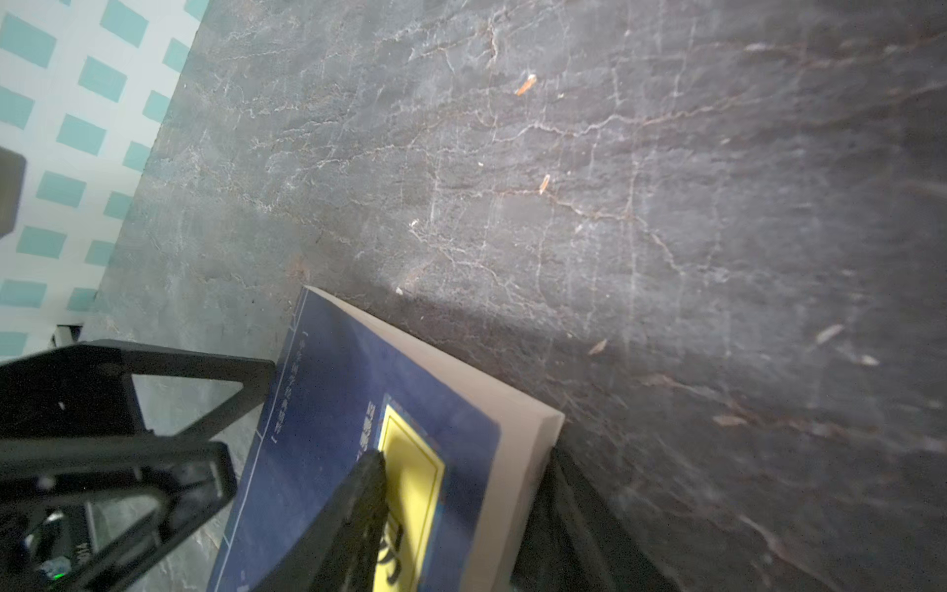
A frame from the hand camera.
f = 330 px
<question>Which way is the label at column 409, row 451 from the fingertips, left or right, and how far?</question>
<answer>My estimate is 1.5 centimetres left.</answer>
